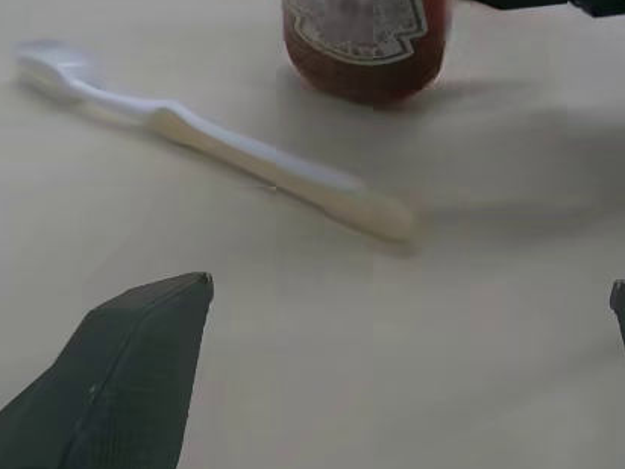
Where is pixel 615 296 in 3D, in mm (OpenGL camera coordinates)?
(55, -11, -103)

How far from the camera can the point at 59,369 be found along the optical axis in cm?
6.8

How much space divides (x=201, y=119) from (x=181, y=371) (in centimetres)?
15.6

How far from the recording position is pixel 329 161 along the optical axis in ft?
0.758

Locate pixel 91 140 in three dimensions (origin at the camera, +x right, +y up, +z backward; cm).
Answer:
(-8.3, 3.5, -23.6)

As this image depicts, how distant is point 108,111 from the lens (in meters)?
0.247

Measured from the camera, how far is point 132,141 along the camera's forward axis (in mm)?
236

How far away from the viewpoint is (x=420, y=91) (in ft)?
0.862

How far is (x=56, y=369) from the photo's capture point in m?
0.068

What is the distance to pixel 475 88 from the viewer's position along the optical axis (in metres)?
0.265

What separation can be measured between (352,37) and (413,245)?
0.083 metres

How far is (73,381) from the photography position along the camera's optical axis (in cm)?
6.6

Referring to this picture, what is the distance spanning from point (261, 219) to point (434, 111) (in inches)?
3.72

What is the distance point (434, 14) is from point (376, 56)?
26 millimetres

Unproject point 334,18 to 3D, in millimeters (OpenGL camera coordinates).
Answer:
(8, 79, -224)

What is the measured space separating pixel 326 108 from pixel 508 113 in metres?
0.078

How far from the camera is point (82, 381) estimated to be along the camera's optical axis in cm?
6.6
